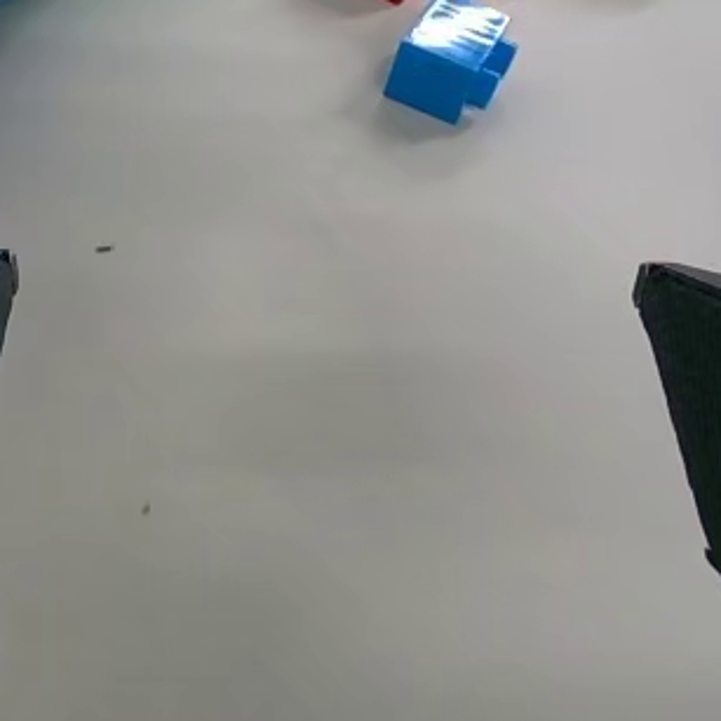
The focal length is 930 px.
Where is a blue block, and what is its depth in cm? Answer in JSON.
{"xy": [454, 62], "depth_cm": 20.6}
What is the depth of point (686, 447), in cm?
9.3
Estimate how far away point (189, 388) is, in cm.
14.2
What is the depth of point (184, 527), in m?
0.12
